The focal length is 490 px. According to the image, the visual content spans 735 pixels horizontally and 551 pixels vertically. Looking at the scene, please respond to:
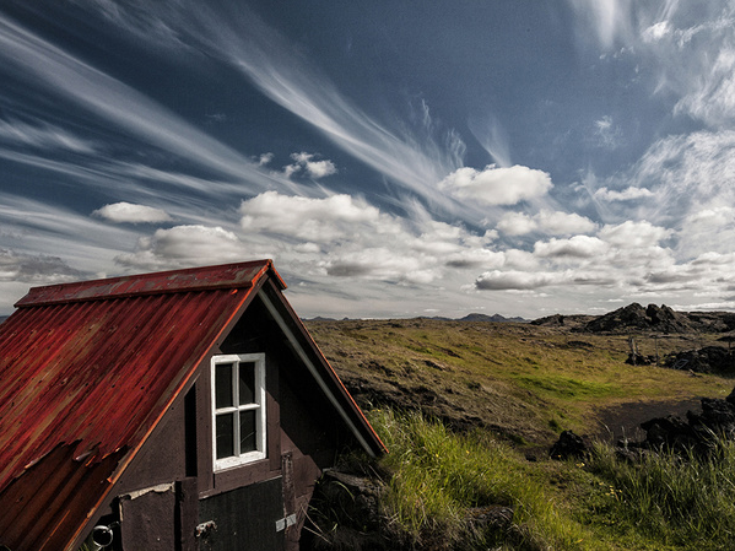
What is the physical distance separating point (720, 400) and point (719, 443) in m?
3.14

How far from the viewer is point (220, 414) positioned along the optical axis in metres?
6.20

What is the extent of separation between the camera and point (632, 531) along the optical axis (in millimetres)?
8189

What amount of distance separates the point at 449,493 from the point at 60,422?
586cm

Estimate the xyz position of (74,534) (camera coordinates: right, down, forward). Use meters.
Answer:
(-2.56, 2.26, 4.05)

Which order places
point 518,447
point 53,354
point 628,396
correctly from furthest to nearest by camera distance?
point 628,396 > point 518,447 > point 53,354

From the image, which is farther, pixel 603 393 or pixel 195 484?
pixel 603 393

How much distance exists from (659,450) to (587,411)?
1240cm

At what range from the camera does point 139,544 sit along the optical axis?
5.04 metres

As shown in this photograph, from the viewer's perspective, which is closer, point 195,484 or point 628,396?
point 195,484

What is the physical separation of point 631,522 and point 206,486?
7.15 m

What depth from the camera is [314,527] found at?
7.16 metres

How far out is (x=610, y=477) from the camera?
1073 cm

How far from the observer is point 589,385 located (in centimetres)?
2839

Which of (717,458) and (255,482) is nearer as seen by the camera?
(255,482)

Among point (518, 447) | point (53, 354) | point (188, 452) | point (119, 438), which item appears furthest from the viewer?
point (518, 447)

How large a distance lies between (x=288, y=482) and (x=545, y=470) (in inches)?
270

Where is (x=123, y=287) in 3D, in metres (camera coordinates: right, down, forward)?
(-4.02, 0.23, 7.71)

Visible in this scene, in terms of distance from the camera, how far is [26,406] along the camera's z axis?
20.0 feet

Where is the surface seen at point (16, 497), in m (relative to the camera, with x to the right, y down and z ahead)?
(-3.57, 2.26, 4.68)

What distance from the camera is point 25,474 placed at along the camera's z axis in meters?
4.91

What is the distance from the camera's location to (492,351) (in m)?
32.8

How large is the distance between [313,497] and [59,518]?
3.89 metres
